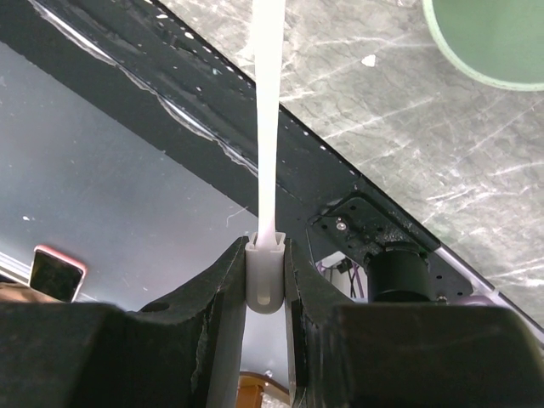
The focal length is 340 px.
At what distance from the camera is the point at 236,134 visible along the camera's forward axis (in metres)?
0.307

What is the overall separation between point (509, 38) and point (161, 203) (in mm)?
342

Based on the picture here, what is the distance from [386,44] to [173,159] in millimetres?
218

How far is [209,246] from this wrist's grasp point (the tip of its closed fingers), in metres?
0.284

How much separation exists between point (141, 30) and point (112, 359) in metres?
0.286

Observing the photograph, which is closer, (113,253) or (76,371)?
(76,371)

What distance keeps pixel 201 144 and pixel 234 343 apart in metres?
0.251

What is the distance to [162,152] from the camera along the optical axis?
0.332 metres

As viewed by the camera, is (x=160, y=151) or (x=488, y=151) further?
(x=160, y=151)

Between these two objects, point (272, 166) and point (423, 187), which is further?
point (423, 187)

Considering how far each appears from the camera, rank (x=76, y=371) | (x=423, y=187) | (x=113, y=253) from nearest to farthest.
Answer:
(x=76, y=371) → (x=423, y=187) → (x=113, y=253)

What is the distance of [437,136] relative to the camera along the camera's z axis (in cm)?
27.6

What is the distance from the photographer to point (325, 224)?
35.8cm

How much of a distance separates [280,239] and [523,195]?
0.908ft

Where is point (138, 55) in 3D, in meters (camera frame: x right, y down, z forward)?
(-0.115, -0.121, 0.273)

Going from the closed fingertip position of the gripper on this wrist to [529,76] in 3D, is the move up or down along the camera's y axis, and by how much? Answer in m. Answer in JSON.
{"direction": "up", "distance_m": 0.064}

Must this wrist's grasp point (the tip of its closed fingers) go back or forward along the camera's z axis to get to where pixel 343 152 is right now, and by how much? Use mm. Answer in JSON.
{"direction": "forward", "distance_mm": 152}

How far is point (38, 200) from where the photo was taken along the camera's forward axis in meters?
0.418

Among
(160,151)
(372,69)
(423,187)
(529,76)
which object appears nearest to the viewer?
(529,76)

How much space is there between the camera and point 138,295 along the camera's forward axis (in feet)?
1.743

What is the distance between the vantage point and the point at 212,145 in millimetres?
316

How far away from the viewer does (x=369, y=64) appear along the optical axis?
24.8 cm

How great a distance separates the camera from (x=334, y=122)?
284 mm

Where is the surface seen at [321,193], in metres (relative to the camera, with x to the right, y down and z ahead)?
(0.044, -0.009, 0.334)

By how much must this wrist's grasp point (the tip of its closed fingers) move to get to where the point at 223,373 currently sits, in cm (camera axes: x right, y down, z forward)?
(-0.7, 2.0, -7.5)

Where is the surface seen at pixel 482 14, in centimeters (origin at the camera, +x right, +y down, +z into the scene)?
(9.9, -9.1, 16.0)

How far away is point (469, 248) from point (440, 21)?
30.2cm
